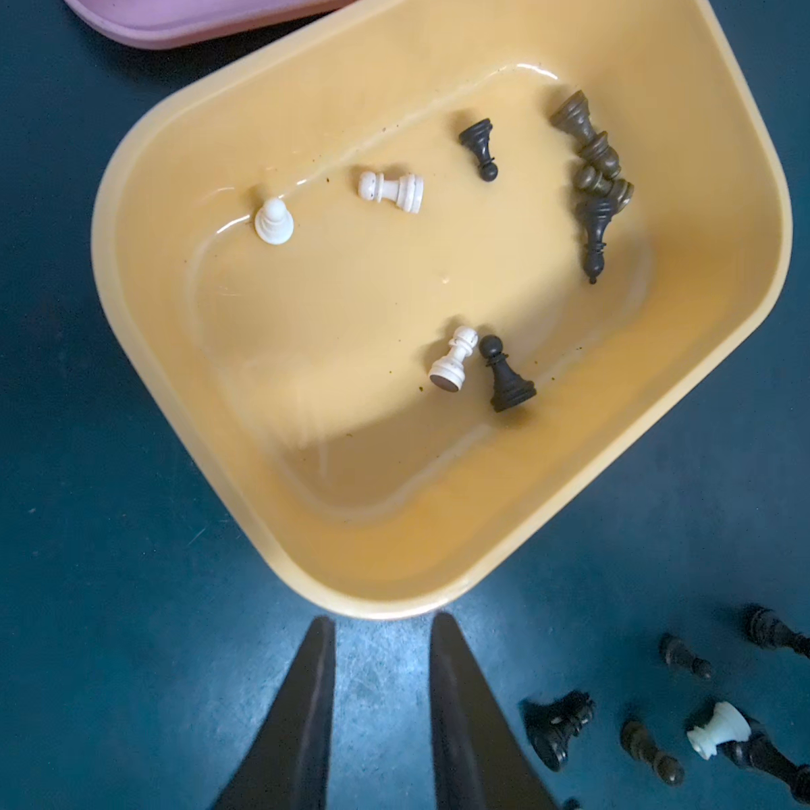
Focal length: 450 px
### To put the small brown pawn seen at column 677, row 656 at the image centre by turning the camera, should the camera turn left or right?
right

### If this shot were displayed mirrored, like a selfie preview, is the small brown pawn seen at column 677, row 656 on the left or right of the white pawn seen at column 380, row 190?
left

